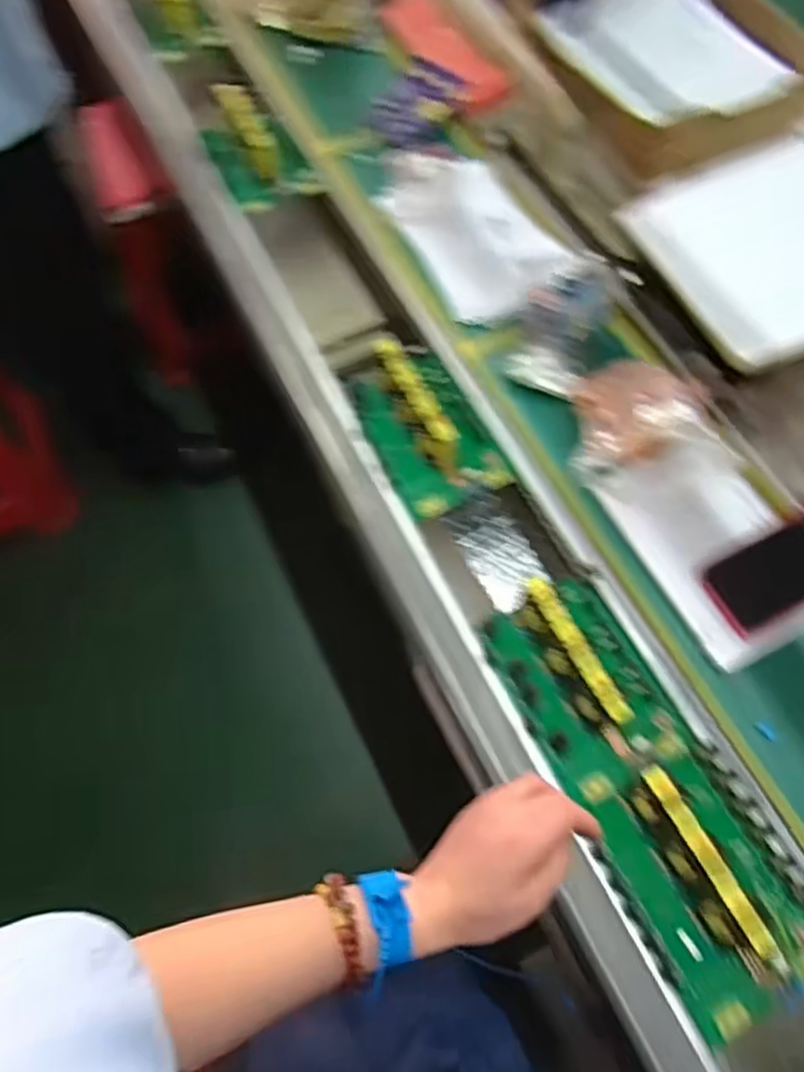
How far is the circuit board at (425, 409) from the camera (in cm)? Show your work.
Edge pixels: (371, 346), (467, 498)
True span ≈ 18.5 cm
Span in the image = √((467 − 371)² + (498 − 346)²) = 180 px
Focal length ≈ 720 px
Depth = focal length × true span / span in the image = 720 × 18.5 / 180 = 74.0 cm
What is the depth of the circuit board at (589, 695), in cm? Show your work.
Edge pixels: (534, 580), (670, 763)
True span ≈ 19.7 cm
Span in the image = √((670 − 534)² + (763 − 580)²) = 228 px
Depth = focal length × true span / span in the image = 720 × 19.7 / 228 = 62.2 cm
